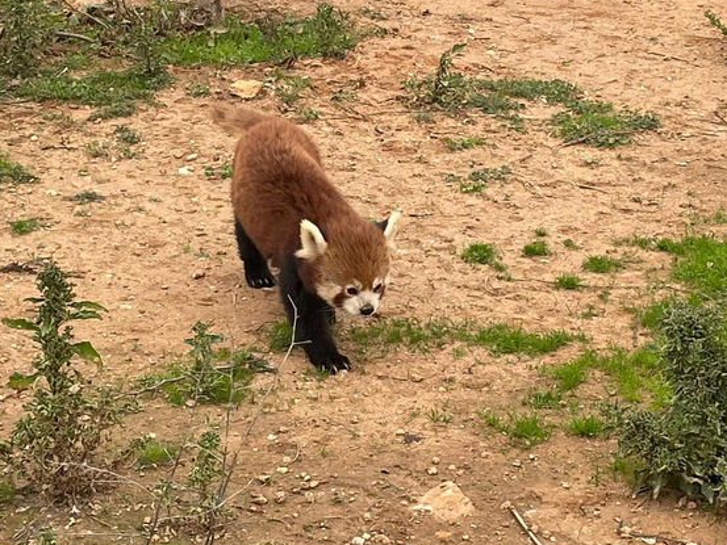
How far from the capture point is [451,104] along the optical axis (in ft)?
34.3

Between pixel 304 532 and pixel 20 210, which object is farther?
pixel 20 210

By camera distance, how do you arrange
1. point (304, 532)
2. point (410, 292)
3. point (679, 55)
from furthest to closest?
1. point (679, 55)
2. point (410, 292)
3. point (304, 532)

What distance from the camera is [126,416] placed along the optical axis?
6.27m

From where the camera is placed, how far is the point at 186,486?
18.3 feet

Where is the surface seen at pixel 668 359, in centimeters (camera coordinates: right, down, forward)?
(147, 42, 563)

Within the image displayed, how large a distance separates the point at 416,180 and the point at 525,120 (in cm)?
158

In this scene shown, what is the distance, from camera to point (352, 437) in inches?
243

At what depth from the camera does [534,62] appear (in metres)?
11.6

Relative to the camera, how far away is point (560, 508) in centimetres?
560

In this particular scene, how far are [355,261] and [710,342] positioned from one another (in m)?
2.19

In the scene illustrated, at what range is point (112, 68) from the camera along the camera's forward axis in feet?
35.9

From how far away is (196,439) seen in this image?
19.9ft

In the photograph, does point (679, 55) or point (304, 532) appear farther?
point (679, 55)

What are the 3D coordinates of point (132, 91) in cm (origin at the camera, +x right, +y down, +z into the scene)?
(-207, -162, 1048)

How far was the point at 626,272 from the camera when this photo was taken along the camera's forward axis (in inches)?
313

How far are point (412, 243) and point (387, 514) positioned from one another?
3117 millimetres

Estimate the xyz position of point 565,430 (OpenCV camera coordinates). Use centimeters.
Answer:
(107, 84, 622)

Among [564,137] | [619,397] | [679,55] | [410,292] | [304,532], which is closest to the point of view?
[304,532]

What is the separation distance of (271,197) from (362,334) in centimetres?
102

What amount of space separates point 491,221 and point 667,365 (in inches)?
125

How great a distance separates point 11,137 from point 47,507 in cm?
500
